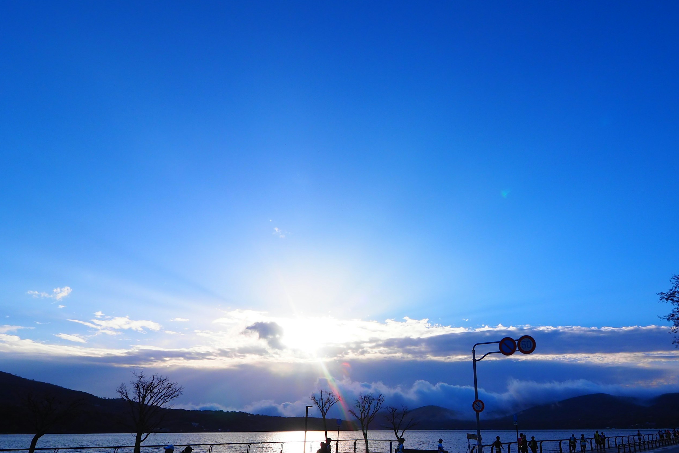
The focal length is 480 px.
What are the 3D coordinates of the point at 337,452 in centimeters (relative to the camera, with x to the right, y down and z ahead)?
(2, 2029, 4183)

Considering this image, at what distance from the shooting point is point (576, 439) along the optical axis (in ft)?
110

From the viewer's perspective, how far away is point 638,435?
5204cm

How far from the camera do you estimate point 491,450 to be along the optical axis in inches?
1151

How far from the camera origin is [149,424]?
100ft

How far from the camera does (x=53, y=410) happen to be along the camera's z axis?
1037 inches

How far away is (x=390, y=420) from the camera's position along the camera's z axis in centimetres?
7241

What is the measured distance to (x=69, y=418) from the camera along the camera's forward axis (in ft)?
94.0

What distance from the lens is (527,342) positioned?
22312mm

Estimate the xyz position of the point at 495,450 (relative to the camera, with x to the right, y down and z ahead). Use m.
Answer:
(14.01, 20.04, 39.88)

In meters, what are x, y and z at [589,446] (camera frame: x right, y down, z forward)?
(37.50, 32.97, 65.17)

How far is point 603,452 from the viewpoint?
36717 mm
